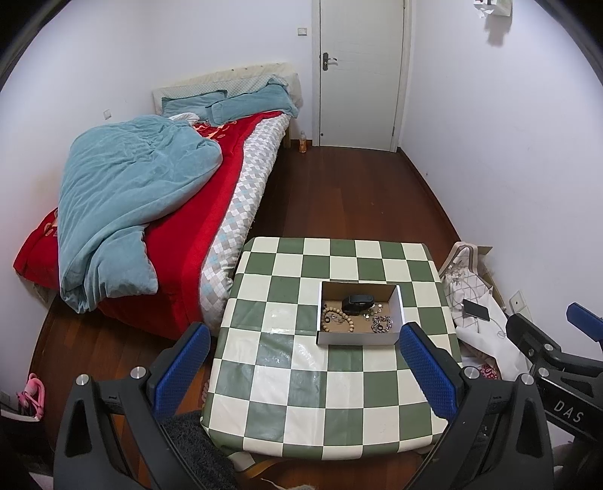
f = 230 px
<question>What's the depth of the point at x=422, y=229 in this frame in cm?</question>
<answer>139.4 centimeters</answer>
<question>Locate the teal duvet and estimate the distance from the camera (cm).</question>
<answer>x=128, y=196, 57.4 centimeters</answer>
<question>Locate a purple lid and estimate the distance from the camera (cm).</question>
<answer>I can't answer that: there isn't a purple lid in the photo.</answer>
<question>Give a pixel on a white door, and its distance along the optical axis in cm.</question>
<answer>x=360, y=72, 162.9 centimeters</answer>
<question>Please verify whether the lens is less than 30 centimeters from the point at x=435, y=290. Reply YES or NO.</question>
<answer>NO</answer>
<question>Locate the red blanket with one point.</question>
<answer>x=211, y=203</answer>
